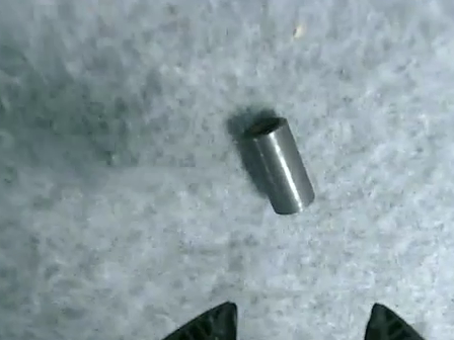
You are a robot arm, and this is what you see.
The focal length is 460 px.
What's the dark grey metal cylindrical sleeve seen at x=281, y=165's width, in cm?
Answer: 1.5 cm
Longest side of the dark grey metal cylindrical sleeve seen at x=281, y=165 — how long, in cm?
Answer: 3.7 cm
Could you estimate how far the dark grey metal cylindrical sleeve seen at x=281, y=165 is from the camera, in cm?
Answer: 16.7 cm
